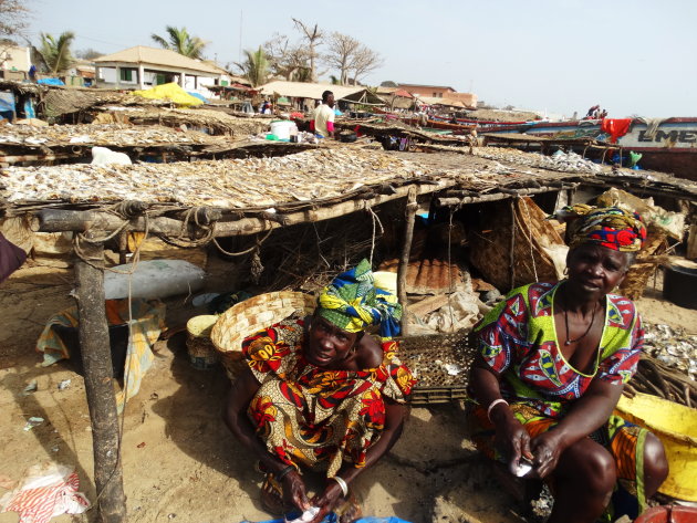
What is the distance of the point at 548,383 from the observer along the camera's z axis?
2.33 m

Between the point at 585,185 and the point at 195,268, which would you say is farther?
the point at 585,185

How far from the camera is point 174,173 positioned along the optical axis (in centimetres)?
385

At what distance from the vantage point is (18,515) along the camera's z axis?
2.65 meters

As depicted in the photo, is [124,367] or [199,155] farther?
[199,155]

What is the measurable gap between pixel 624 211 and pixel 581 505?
1529mm

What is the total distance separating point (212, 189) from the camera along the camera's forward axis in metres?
3.31

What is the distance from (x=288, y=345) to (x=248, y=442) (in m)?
0.66

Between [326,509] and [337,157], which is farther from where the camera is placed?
[337,157]

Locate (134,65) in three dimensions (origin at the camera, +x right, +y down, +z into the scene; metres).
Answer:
(-14.59, -13.35, 28.72)

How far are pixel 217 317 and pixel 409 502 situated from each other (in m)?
2.55

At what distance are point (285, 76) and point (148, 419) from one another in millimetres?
36096

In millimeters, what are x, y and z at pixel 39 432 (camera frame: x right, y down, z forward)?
(-2477, 1374, 3375)

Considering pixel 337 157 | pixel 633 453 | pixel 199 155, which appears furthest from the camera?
pixel 199 155

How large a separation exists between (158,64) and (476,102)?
34650mm

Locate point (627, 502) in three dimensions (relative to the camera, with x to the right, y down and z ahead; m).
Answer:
(1.48, 1.28, 2.24)

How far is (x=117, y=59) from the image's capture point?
28641 millimetres

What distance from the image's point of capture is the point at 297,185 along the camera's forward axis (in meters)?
3.81

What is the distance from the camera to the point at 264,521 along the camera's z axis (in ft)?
8.54

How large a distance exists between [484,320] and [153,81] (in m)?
34.3

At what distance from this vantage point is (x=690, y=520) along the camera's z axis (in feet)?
6.70

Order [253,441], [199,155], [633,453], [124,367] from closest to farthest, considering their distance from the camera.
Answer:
1. [633,453]
2. [253,441]
3. [124,367]
4. [199,155]

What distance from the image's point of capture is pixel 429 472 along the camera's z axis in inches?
125
